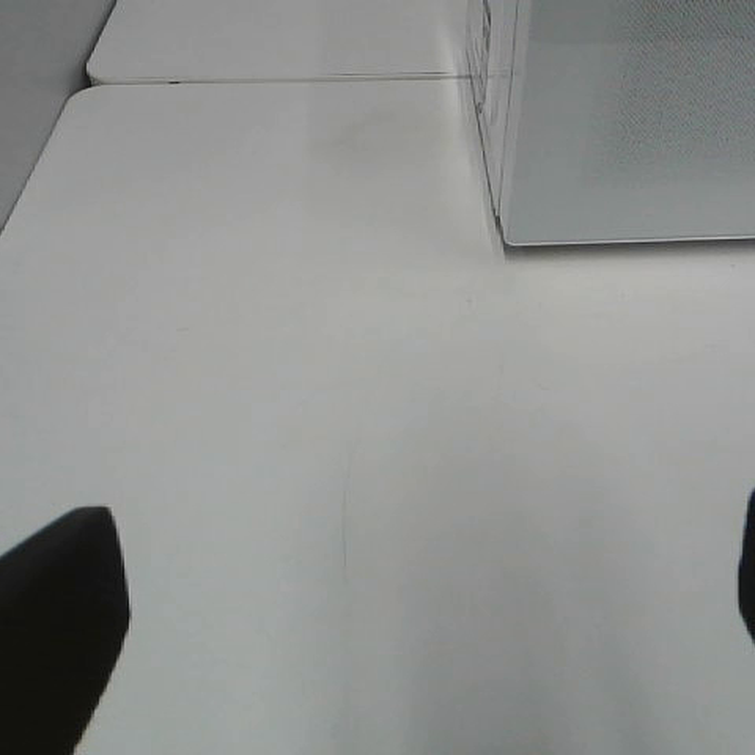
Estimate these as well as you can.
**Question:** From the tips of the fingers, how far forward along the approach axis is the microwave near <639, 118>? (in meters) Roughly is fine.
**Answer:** 0.37

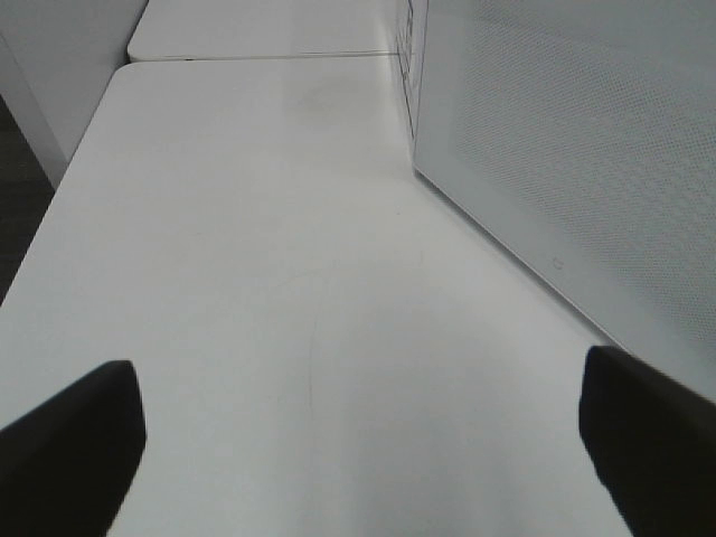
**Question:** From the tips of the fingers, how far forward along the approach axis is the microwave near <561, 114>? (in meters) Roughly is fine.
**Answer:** 0.26

